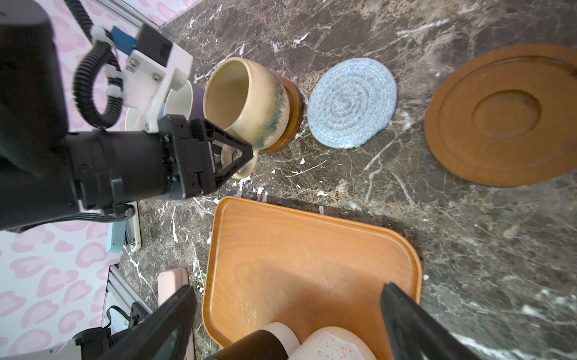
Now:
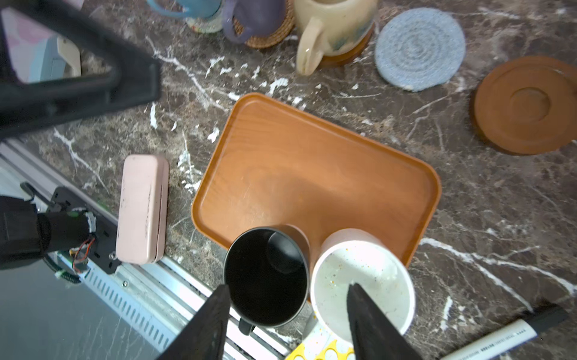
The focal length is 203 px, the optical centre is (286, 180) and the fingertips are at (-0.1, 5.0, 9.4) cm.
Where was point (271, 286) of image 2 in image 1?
out of view
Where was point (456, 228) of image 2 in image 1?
[470, 309]
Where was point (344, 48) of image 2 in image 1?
[269, 141]
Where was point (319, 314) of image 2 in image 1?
out of view
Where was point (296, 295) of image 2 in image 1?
out of view
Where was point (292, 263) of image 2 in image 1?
out of view
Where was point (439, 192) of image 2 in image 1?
[419, 261]
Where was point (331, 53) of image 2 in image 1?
[261, 148]
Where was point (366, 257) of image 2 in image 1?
out of view
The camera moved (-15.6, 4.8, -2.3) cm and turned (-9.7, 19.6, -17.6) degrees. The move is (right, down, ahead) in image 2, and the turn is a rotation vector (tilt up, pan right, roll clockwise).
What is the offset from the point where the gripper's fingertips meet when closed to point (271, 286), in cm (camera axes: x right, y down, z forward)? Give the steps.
Match in image 1: out of view, so can't triangulate
Depth: about 25.4 cm
Right of the camera: about -1.9 cm
Down from the camera: about 12.5 cm
From the fingertips = (right, down, depth) - fingertips = (-1.9, 12.5, 25.4) - (-0.1, 5.0, 9.4) = (-1.8, 7.5, 16.0) cm
Between the fingers? no
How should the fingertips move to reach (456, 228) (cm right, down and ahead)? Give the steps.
Match in image 1: (470, 309)
Lens distortion: small
Corrected for the turn = (470, 309) rotated by (9.7, -19.6, 17.6) degrees = (333, 276)
Parallax in x = 333 - 456 = -123 px
Pixels from centre = 333 - 286 = 47 px
Depth = (focal length * move right - pixels from centre * move ahead) / parallax = (203 * (-15.6) - 47 * (-2.3)) / (-123) = (-3166.8 - (-108.1)) / (-123) = -3058.7 / (-123) = 24.9 cm
Right of the camera: about 20.9 cm
Down from the camera: about 5.5 cm
From the fingertips = (right, down, depth) - fingertips = (20.9, 5.5, 24.9) - (-0.1, 5.0, 9.4) = (21.0, 0.5, 15.5) cm
Between the fingers? no
